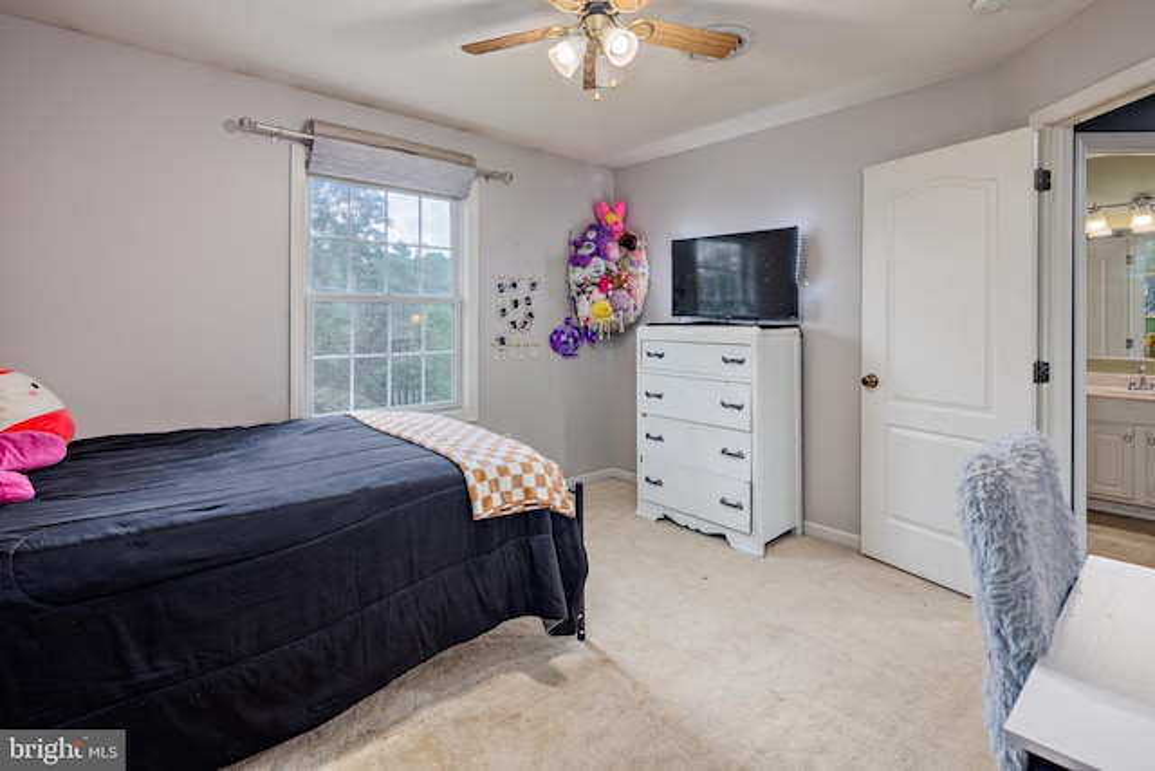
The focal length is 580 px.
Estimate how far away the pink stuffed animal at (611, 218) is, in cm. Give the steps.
Edge pixels: (615, 200), (615, 239)
True size ≈ 29.2 cm
Apparent size = 239 - 200 = 39 px
Distance from the camera = focal length × true size / apparent size = 580 × 29.2 / 39 = 434.3 cm
